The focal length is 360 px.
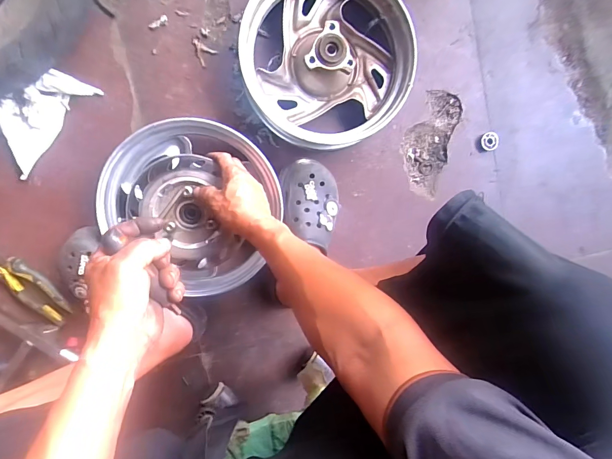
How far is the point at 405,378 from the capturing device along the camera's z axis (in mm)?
243

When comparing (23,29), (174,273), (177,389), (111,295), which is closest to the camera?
(111,295)

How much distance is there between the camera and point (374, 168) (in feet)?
2.08

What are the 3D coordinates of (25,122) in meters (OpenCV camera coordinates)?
(-0.429, -0.164, 0.544)

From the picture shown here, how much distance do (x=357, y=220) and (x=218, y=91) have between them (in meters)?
0.32

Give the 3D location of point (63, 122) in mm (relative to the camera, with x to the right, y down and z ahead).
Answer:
(-382, -169, 560)

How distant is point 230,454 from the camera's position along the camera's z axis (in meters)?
0.47

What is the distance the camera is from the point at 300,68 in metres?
0.58

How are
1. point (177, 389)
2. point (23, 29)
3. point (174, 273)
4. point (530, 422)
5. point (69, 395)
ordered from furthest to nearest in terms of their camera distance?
point (177, 389)
point (23, 29)
point (174, 273)
point (69, 395)
point (530, 422)

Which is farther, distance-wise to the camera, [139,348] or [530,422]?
[139,348]

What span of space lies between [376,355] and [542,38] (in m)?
0.74

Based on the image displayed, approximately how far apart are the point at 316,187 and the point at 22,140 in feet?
1.49

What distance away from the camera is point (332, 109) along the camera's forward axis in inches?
23.04

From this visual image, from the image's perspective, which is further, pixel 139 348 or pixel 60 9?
pixel 60 9

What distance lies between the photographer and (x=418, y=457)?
0.21 m

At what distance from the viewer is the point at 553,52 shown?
70.1 centimetres

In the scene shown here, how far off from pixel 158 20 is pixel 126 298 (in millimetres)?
474

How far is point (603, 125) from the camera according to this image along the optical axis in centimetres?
74.4

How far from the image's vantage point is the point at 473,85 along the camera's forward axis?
2.140 feet

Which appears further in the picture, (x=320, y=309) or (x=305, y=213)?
(x=305, y=213)

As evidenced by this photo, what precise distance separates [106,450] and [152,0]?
24.01 inches

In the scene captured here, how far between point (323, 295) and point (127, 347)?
0.17 m

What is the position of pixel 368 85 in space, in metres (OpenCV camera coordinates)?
(0.104, -0.240, 0.594)
